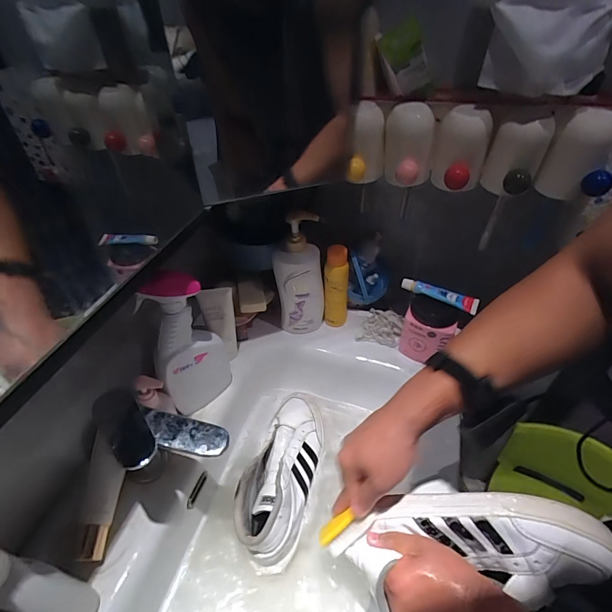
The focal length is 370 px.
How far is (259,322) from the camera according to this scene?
2.457 feet

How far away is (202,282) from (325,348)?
0.271 metres

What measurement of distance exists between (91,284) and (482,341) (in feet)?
3.899

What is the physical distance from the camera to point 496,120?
508 millimetres

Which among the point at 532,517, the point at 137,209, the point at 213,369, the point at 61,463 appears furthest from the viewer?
the point at 137,209

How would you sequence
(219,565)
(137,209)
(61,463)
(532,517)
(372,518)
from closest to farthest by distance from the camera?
(532,517) → (372,518) → (61,463) → (219,565) → (137,209)

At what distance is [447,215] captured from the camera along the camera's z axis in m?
0.727

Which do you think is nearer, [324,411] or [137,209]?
[324,411]

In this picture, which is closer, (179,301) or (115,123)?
(179,301)

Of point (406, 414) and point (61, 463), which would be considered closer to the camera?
point (406, 414)

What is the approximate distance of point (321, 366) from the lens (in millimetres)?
724

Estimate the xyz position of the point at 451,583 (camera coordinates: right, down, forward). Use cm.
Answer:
(14.5, 27.6, 36.8)

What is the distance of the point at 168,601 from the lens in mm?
505

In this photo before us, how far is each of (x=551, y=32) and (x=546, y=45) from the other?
0.012m

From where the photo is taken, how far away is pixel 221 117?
1080 mm

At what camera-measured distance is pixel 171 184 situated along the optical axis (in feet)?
2.532

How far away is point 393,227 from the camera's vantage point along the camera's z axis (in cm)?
74.2

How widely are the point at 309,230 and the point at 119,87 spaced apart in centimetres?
42.2

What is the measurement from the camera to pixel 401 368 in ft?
2.264

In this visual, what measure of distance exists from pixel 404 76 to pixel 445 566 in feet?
1.958

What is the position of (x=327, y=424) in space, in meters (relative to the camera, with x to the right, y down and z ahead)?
(0.040, 0.222, 0.693)

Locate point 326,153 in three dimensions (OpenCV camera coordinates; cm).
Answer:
(4.3, -31.5, 76.1)

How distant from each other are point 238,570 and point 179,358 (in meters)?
0.321
